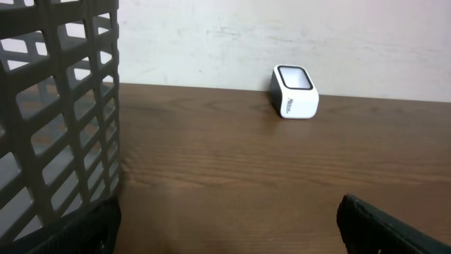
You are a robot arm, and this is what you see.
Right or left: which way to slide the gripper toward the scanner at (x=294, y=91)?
right
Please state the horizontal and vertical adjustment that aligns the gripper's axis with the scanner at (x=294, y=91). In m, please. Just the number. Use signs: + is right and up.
0.143, -0.071
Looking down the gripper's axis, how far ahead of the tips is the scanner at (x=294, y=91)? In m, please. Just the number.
0.396
